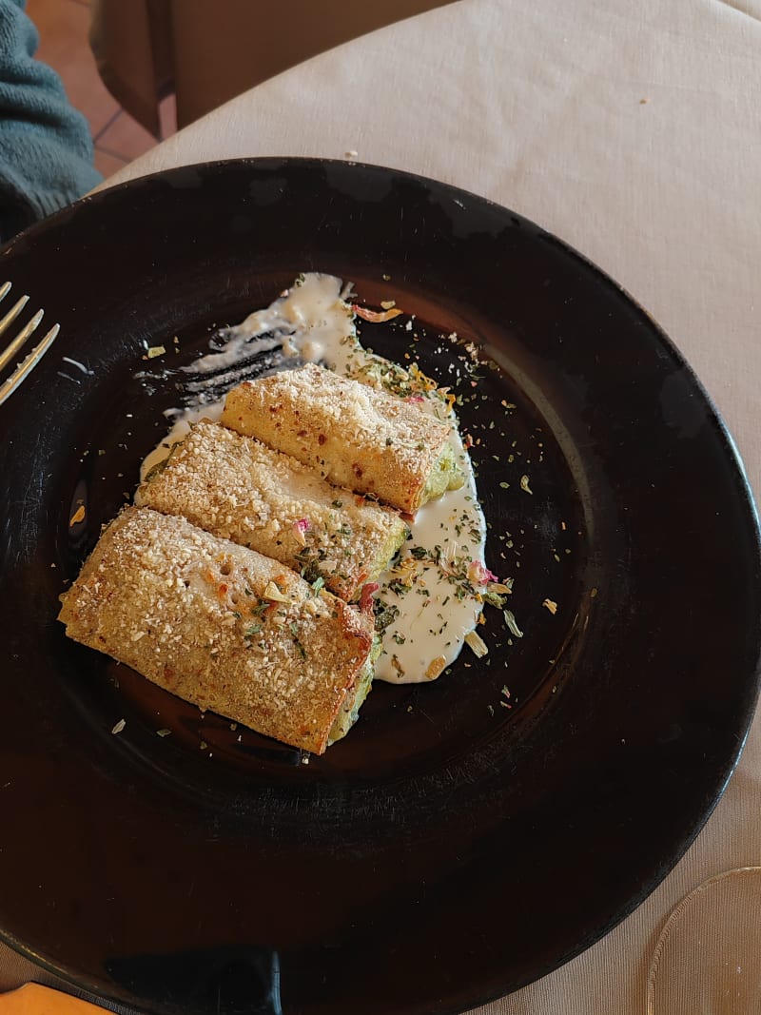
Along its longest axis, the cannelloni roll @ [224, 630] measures 4.3 in.
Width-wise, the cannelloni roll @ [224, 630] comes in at 2.2 in.
